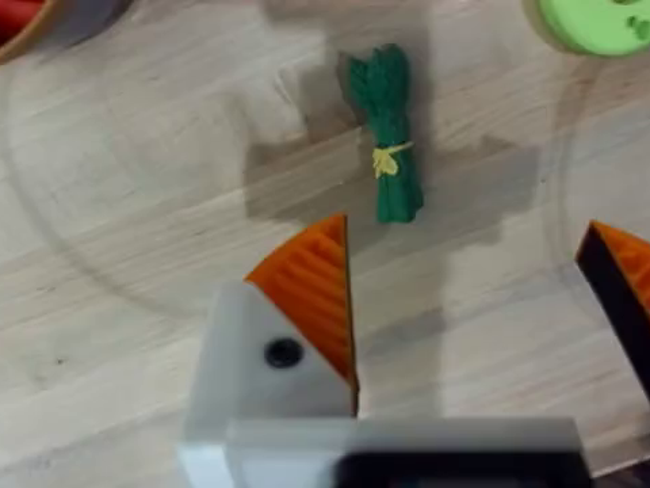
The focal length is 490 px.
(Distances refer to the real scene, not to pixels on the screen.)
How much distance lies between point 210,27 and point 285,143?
61 millimetres

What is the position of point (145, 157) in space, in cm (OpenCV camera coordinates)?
(-8.6, -4.1, 24.3)

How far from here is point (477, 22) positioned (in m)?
0.232

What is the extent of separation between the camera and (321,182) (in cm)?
24.8

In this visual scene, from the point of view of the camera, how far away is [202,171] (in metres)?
0.245

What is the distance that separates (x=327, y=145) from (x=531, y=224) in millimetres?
116

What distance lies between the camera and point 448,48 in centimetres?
23.5

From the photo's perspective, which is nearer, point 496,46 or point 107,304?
point 496,46

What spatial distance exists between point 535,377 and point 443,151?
143 mm

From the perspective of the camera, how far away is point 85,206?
248mm

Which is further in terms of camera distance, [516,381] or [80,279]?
[516,381]

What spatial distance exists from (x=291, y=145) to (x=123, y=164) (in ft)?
0.267

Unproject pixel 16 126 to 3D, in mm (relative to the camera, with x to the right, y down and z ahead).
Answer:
(-144, -55, 238)

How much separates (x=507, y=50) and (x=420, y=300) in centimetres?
13.3

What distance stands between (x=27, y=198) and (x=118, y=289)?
0.198ft

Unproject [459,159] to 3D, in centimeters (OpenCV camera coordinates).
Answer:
(6.9, -4.3, 24.8)

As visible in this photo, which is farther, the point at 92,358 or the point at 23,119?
the point at 92,358

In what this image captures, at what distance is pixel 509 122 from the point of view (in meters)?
0.244

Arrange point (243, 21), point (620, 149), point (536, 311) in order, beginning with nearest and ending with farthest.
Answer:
point (243, 21) → point (620, 149) → point (536, 311)

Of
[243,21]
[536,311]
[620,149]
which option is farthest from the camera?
[536,311]

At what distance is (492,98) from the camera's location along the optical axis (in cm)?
24.1

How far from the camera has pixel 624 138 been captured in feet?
0.815

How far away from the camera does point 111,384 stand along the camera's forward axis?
271mm
